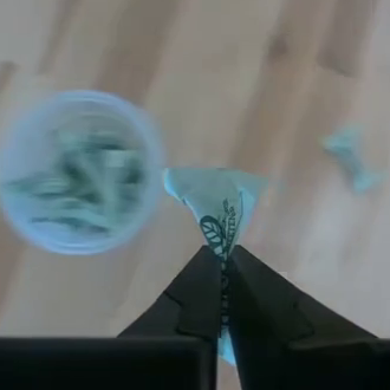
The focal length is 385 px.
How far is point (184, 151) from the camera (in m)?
0.332
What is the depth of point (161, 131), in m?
0.334
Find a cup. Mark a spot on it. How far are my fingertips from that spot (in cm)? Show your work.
Where the fingertips would meet: pixel (220, 259), depth ≈ 10.9 cm
Cup: pixel (80, 172), depth ≈ 27.1 cm
Forward = object depth - fingertip depth = 27.1 - 10.9 = 16.2 cm
Right of the fingertips ≈ -8.2 cm
Down from the fingertips ≈ -3.4 cm
Total distance = sqrt(forward^2 + right^2 + down^2) = sqrt(16.2^2 + (-8.2)^2 + (-3.4)^2) = 18.5 cm
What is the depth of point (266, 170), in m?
0.328
